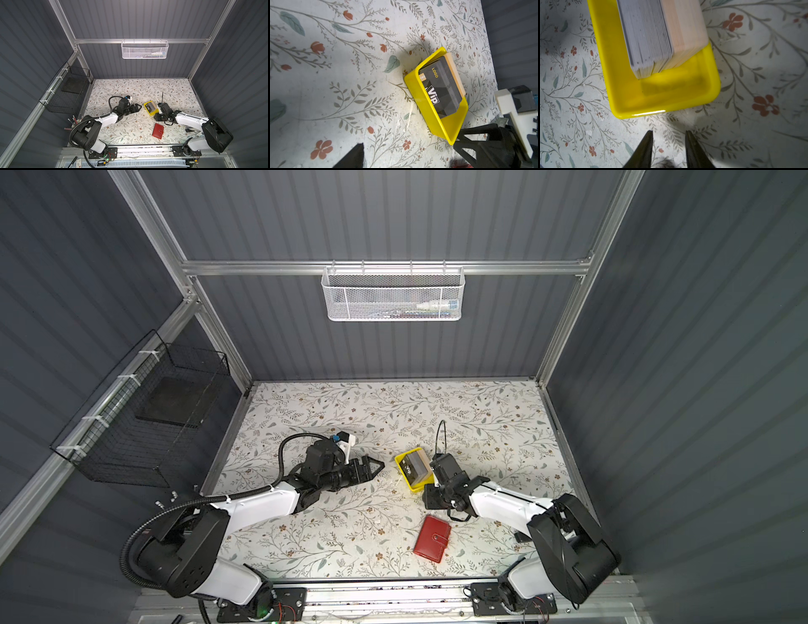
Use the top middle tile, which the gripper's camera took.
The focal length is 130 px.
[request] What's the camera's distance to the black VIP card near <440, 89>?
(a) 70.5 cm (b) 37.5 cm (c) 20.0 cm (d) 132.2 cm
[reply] (c) 20.0 cm
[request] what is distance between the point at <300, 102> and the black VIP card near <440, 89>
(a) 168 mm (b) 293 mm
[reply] (a) 168 mm
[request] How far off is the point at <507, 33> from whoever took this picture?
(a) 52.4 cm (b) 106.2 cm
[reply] (a) 52.4 cm
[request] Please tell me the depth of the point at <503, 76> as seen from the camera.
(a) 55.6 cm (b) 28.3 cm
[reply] (a) 55.6 cm
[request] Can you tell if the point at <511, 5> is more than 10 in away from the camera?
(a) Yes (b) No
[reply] (a) Yes
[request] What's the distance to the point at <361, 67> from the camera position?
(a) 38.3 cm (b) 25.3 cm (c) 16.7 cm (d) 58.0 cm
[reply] (c) 16.7 cm
